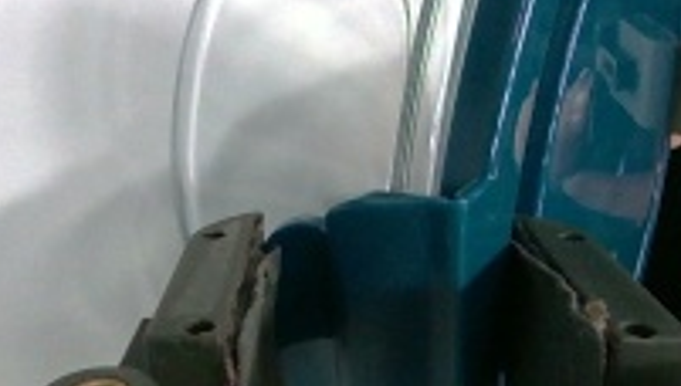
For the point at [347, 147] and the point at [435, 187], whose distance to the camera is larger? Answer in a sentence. Looking at the point at [347, 147] and the point at [435, 187], the one further back is the point at [347, 147].
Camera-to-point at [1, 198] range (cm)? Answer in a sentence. The picture puts the point at [1, 198] at a depth of 15.4 cm.
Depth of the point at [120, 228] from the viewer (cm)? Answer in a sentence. The distance between the camera and the point at [120, 228] comes out to 17.2 cm.
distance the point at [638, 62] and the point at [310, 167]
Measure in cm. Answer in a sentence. In the real scene, the point at [638, 62] and the point at [310, 167] are separated by 9.1 cm, point to point.
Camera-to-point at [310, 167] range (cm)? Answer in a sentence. The point at [310, 167] sits 21.5 cm from the camera.
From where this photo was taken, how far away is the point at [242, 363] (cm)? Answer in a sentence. The point at [242, 363] sits 8.2 cm from the camera.
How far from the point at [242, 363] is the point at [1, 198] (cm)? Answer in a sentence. The straight-line distance between the point at [1, 198] and the point at [242, 363] is 9.6 cm.
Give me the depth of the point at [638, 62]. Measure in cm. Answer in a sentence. In camera coordinates, the point at [638, 62] has a depth of 17.1 cm.
